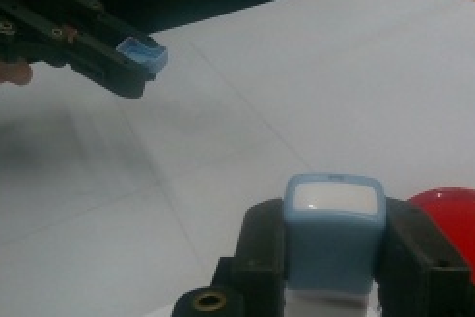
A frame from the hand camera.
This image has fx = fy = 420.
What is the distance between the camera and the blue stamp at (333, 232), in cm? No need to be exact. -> 9 cm.
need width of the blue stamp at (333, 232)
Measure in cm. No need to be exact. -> 2 cm.
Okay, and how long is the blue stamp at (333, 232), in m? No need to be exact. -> 0.03 m.
